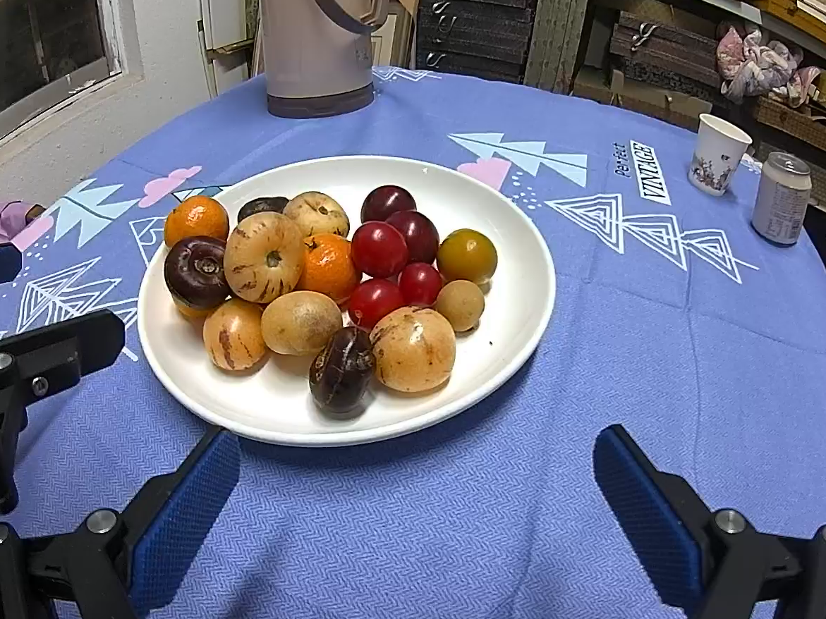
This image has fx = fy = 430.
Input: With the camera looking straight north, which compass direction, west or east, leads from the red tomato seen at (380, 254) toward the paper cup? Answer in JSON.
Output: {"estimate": "east"}
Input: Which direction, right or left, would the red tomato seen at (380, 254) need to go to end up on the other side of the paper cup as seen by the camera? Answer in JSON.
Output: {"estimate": "right"}
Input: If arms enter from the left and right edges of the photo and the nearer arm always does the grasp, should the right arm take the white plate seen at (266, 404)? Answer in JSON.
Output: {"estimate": "no"}
